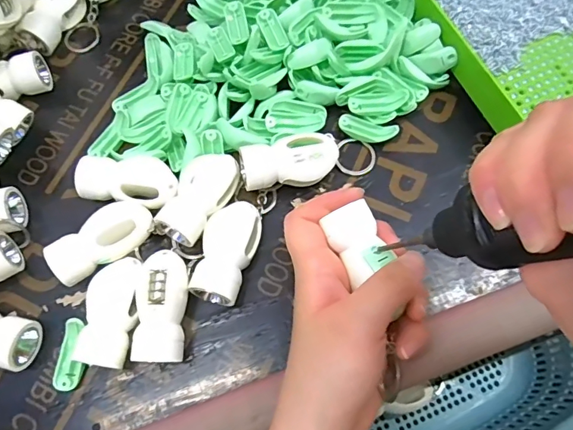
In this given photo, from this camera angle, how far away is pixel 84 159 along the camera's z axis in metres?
0.31

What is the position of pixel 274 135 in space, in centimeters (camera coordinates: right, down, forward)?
(-0.9, -5.6, 31.9)

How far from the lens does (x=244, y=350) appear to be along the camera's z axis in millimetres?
283

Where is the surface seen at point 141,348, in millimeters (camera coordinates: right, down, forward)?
(-84, 77, 262)

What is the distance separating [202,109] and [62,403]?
0.21m

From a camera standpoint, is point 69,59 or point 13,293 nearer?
point 13,293

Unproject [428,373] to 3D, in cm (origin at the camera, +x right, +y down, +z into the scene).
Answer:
(8.1, 9.1, 26.4)

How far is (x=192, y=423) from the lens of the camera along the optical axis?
0.847 feet

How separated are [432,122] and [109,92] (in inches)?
9.85

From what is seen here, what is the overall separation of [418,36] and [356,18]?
0.156 ft

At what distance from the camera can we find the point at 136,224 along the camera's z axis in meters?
0.29

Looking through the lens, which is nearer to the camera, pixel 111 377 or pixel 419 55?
pixel 111 377

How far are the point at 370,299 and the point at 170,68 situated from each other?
240mm

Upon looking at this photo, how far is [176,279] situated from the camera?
0.901ft

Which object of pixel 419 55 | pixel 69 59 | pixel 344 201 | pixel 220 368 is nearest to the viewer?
pixel 344 201

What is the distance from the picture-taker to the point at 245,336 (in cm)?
28.6

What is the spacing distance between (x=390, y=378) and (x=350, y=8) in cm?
25.8

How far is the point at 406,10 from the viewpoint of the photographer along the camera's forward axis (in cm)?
35.5

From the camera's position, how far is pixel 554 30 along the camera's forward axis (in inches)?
13.55

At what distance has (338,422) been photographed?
0.21 meters

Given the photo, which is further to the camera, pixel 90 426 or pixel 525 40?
pixel 525 40

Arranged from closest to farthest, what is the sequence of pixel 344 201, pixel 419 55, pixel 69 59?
pixel 344 201, pixel 419 55, pixel 69 59

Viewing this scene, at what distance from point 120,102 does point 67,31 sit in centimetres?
9.0
